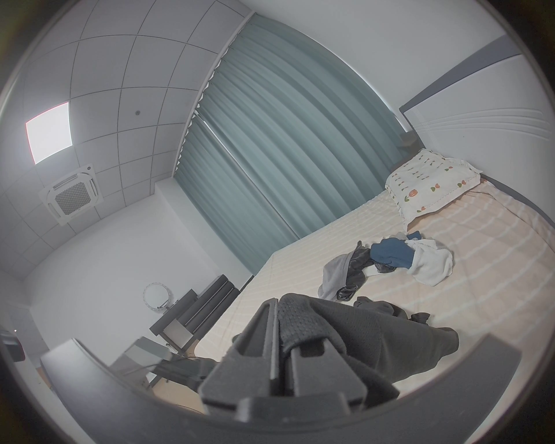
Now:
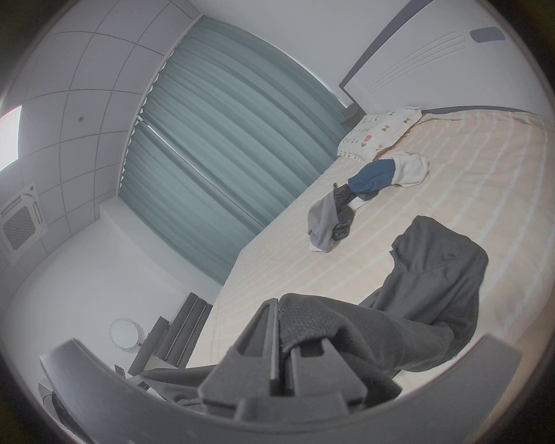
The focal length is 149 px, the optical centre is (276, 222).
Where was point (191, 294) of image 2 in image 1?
[222, 276]
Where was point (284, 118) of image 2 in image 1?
[337, 134]
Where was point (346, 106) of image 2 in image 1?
[406, 130]
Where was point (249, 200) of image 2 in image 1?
[290, 208]
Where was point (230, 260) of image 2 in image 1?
[263, 255]
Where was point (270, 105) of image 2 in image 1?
[323, 118]
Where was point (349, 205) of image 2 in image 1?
[364, 270]
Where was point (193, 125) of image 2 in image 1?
[246, 128]
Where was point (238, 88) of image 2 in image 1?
[291, 95]
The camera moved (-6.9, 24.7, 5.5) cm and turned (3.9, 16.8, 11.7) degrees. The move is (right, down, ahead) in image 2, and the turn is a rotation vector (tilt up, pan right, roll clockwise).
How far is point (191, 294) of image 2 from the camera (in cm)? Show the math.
Same point in image 1: (222, 276)
Lens distortion: too large to triangulate
Depth: about 223.3 cm
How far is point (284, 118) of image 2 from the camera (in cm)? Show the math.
Same point in image 1: (337, 134)
Lens distortion: too large to triangulate
Depth: about 136.5 cm
